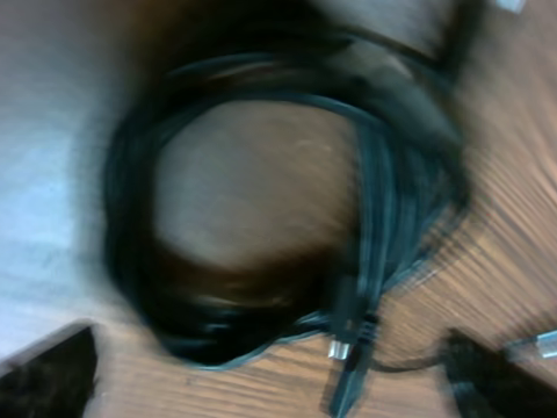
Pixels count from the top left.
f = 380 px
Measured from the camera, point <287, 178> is one hundred eighteen millimetres away.
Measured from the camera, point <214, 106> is one hundred millimetres away.
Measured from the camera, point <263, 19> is ninety millimetres away.
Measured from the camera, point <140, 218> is one hundred seventeen millimetres away.
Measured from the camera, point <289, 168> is one hundred sixteen millimetres away.
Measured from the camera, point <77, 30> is eighty-five millimetres away.
